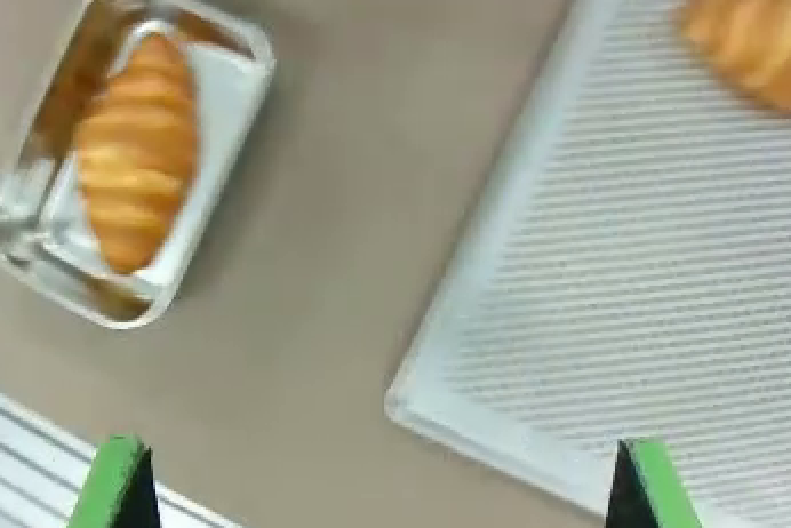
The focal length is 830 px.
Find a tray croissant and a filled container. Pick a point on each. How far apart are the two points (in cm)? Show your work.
Tray croissant: at (778, 53), depth ≈ 43.2 cm
Filled container: at (129, 147), depth ≈ 46.8 cm
Gap in the image plane ≈ 38.0 cm
Depth gap = 46.8 - 43.2 = 3.6 cm
Distance = sqrt(gap in the image plane^2 + depth gap^2) = sqrt(38.0^2 + 3.6^2) = 38.2 cm
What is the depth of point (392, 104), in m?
0.50
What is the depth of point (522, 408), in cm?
48.5
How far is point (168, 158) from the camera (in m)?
0.48
